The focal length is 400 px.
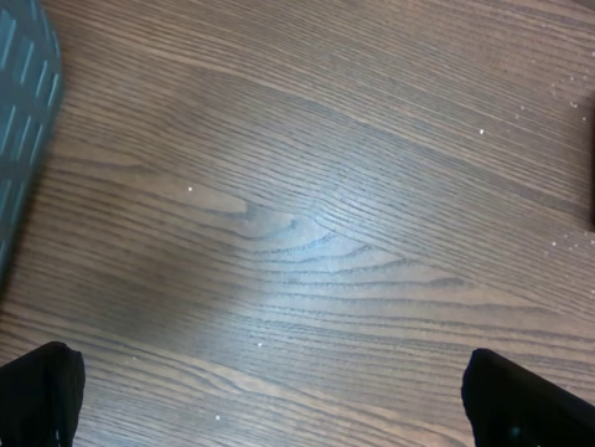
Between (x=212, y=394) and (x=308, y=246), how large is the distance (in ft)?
0.433

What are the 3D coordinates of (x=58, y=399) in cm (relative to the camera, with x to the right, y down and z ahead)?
(-5.2, 3.9, 8.4)

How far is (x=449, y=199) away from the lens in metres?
0.336

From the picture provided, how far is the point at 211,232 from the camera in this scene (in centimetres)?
29.6

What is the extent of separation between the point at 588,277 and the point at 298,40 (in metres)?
0.317

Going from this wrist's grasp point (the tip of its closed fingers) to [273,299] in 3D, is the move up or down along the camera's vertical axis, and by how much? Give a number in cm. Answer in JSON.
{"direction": "down", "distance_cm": 2.4}

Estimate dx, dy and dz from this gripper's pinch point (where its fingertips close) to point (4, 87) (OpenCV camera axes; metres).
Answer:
(-0.129, -0.097, 0.082)

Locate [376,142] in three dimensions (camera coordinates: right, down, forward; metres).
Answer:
(0.061, -0.064, 0.323)

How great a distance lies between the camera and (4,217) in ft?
0.727

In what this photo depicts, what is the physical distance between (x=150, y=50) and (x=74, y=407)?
264mm

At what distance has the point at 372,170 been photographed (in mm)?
322

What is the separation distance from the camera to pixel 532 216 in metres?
0.352

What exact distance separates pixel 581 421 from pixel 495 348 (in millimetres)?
313

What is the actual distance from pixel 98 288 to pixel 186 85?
16.2 cm

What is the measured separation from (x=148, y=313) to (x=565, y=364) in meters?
0.351

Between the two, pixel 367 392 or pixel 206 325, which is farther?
pixel 367 392

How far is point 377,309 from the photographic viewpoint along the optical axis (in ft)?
1.062

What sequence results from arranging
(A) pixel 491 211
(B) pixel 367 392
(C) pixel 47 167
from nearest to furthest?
(C) pixel 47 167 → (B) pixel 367 392 → (A) pixel 491 211

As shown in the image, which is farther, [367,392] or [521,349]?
[521,349]

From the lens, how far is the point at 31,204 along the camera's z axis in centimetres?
27.0

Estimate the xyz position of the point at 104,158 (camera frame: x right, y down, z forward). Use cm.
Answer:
(-13.9, -4.7, 28.0)

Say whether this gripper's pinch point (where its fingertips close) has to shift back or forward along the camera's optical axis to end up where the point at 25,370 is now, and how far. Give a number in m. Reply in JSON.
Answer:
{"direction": "back", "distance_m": 0.021}

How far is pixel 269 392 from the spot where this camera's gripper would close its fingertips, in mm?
232

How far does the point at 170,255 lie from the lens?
0.952 feet

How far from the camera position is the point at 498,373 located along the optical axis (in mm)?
86

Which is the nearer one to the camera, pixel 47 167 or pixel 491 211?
pixel 47 167

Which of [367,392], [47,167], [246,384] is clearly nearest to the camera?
[47,167]
